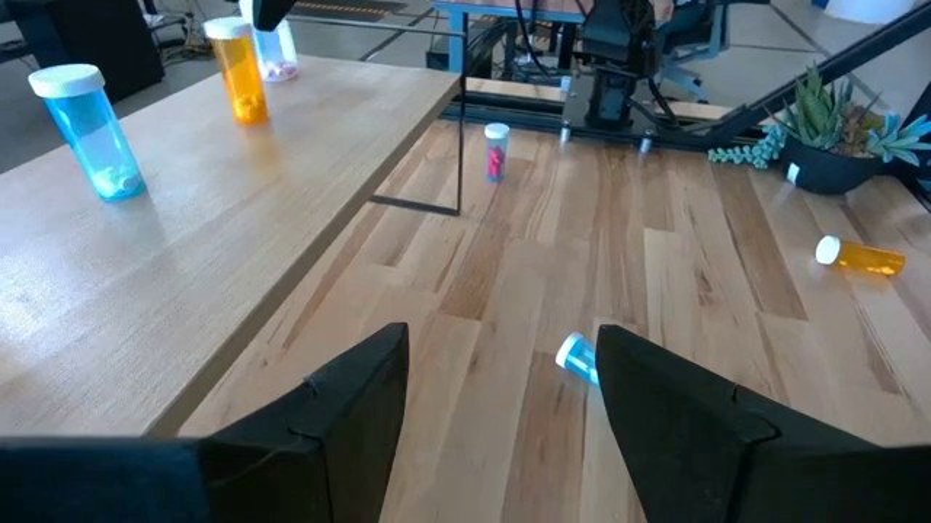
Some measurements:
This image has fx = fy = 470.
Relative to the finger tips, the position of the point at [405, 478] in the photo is lower.
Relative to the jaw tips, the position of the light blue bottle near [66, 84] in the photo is higher.
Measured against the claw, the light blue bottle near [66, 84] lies left.
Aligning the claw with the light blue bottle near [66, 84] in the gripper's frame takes 0.19 meters to the left and 0.06 meters up.
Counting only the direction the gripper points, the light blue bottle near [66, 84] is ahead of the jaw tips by 0.12 meters.
